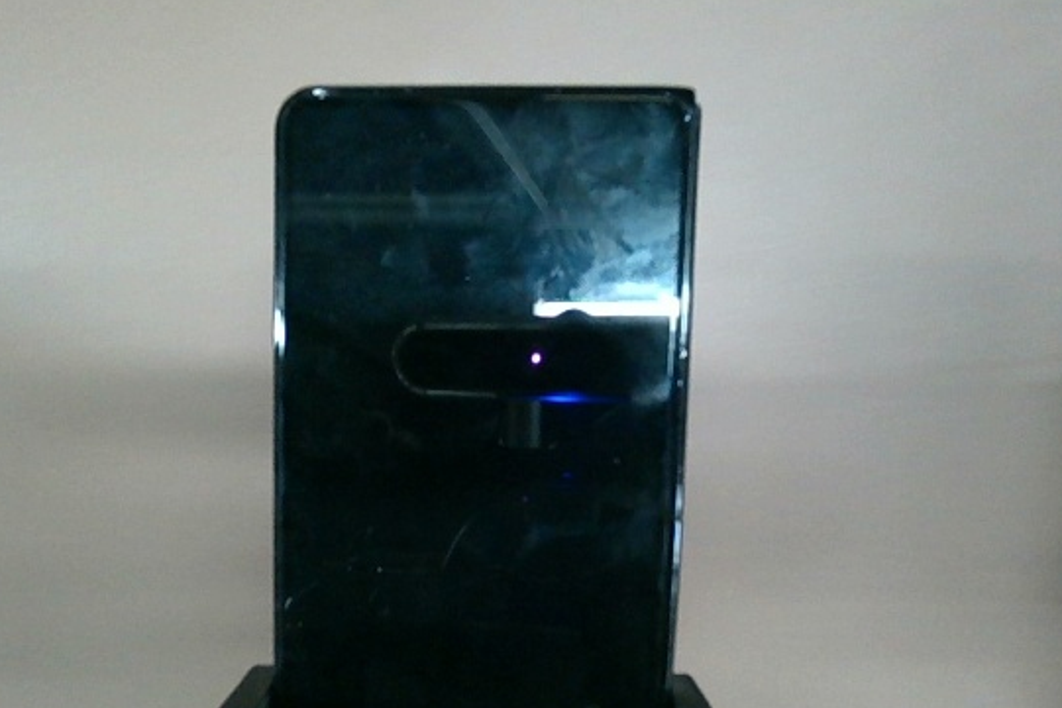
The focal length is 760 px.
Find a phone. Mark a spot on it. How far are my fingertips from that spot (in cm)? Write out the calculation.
Where the fingertips would meet: pixel (479, 695), depth ~ 16.4 cm
Phone: pixel (481, 244), depth ~ 11.7 cm
Ahead = object depth - fingertip depth = 11.7 - 16.4 = -4.7 cm
Right of the fingertips ~ 0.4 cm
Down from the fingertips ~ -8.7 cm
Total distance = sqrt(ahead**2 + right**2 + down**2) = sqrt((-4.7)**2 + 0.4**2 + (-8.7)**2) = 9.9 cm
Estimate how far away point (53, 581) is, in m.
0.312
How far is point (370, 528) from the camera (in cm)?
12.1
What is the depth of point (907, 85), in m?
0.293
